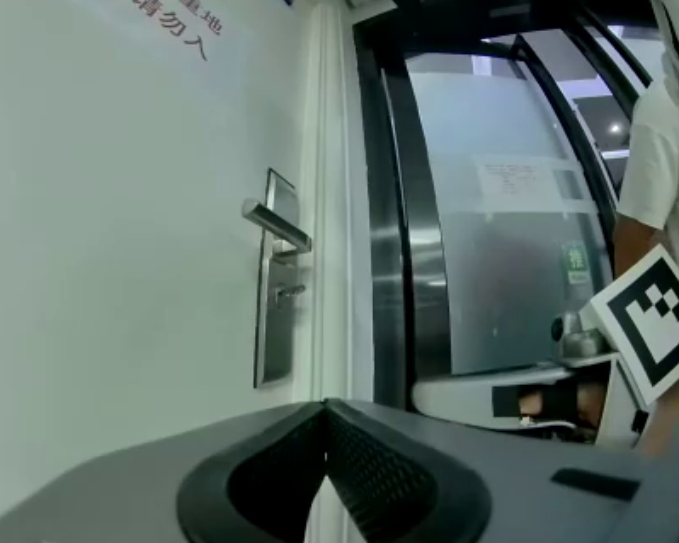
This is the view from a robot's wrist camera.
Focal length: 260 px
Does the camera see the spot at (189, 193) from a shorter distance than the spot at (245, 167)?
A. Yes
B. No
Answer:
A
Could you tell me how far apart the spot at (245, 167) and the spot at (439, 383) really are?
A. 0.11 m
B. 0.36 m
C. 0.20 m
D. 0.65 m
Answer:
B
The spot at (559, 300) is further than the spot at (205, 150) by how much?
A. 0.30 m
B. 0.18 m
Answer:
A
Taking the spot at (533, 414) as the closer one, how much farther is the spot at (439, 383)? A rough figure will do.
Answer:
0.04 m
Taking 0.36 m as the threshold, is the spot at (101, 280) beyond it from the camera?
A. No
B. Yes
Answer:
A
